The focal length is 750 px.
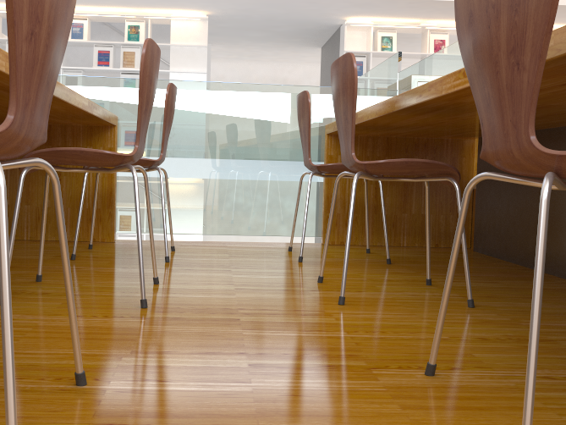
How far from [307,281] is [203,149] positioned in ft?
4.75

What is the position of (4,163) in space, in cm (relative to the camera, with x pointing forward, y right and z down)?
(103, -39, -7)

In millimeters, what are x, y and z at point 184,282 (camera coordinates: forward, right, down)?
(2367, -314, 221)

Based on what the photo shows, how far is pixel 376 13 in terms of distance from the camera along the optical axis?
9.25m

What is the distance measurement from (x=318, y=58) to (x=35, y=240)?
9966 millimetres

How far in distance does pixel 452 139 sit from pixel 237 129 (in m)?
1.09

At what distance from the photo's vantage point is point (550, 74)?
1458mm

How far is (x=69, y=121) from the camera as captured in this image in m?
3.29

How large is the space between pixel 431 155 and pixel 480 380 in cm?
260

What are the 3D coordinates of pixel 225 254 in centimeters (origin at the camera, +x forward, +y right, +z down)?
(321, -25, 18)

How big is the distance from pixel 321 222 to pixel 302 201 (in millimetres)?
146

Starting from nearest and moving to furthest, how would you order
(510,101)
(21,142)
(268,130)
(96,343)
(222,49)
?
1. (21,142)
2. (510,101)
3. (96,343)
4. (268,130)
5. (222,49)

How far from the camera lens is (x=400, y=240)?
3.85 metres

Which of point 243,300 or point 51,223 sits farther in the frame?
point 51,223

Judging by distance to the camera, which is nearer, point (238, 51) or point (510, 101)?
point (510, 101)

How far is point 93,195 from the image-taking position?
139 inches

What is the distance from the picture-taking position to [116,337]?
1.56m

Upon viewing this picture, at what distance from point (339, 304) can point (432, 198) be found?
192 centimetres

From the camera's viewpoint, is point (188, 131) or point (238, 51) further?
point (238, 51)

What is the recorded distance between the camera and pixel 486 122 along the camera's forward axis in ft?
3.95

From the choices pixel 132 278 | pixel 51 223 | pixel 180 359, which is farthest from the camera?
pixel 51 223

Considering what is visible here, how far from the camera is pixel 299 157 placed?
3.82m

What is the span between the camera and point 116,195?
359 cm
